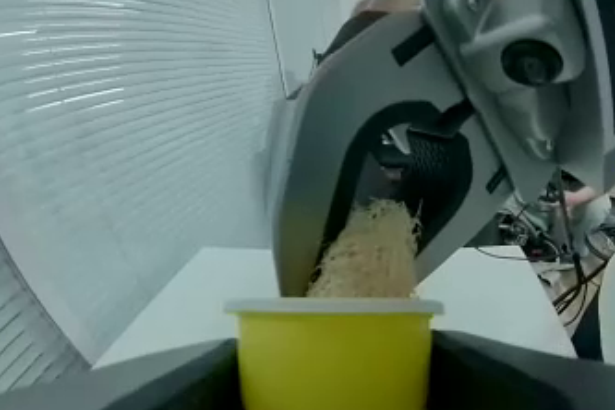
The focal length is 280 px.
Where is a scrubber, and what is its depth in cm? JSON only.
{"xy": [366, 255], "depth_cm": 10.3}
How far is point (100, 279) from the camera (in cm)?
37.6
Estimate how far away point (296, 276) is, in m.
0.106
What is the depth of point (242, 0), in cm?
81.2
